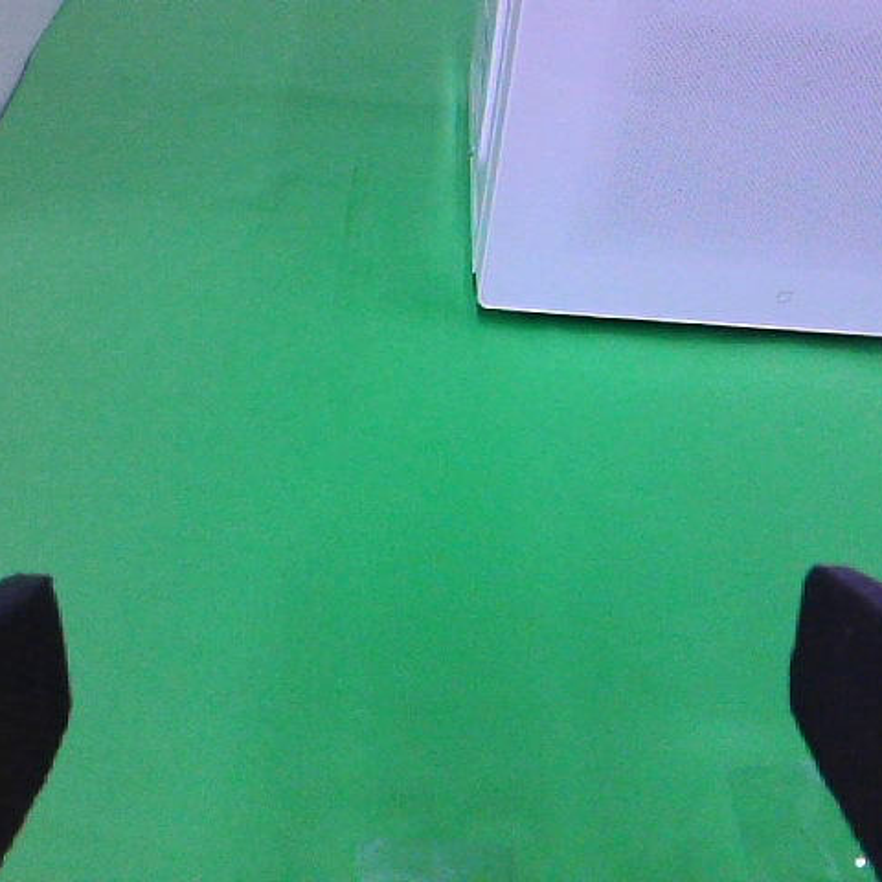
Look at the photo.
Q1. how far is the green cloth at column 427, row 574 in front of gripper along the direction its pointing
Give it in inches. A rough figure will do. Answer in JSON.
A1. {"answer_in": 11}

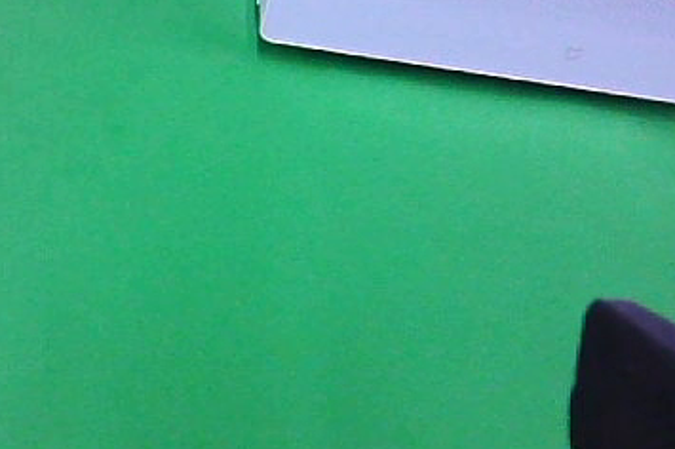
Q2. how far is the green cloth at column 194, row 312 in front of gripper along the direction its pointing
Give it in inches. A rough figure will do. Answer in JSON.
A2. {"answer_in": 10}

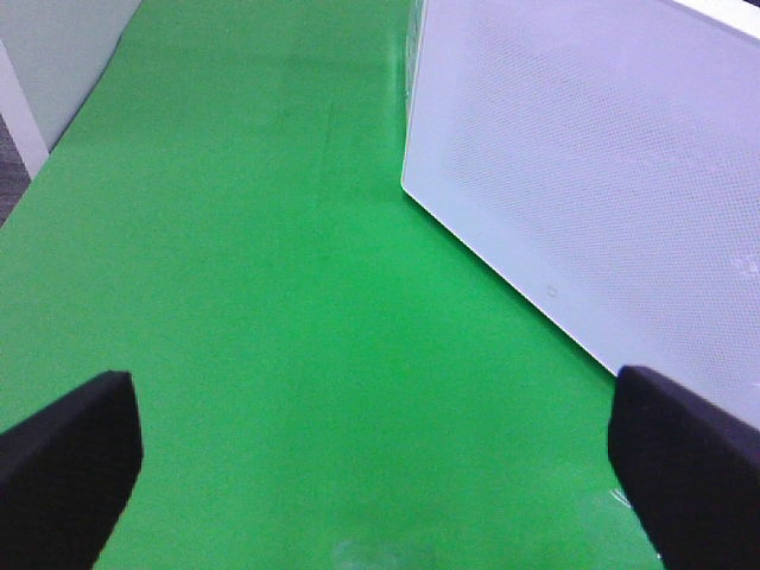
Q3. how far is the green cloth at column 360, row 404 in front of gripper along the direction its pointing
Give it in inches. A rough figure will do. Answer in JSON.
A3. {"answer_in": 10}

